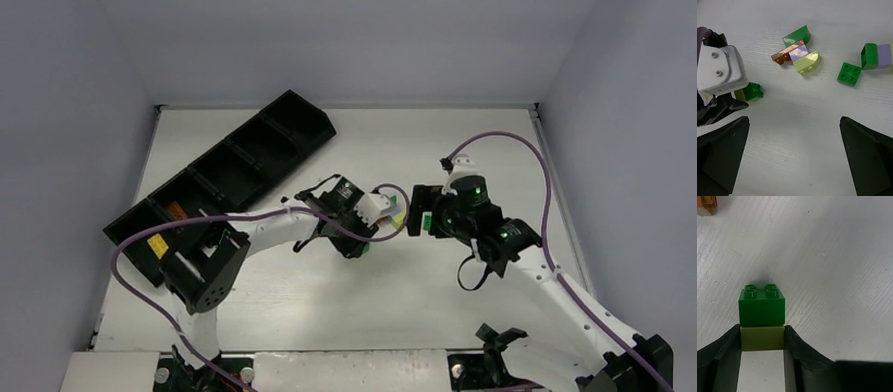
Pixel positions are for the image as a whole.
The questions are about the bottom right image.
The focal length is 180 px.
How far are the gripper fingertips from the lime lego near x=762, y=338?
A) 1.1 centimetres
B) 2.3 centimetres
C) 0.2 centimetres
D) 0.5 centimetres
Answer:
B
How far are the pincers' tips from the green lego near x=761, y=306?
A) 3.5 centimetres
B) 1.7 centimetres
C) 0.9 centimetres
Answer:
A
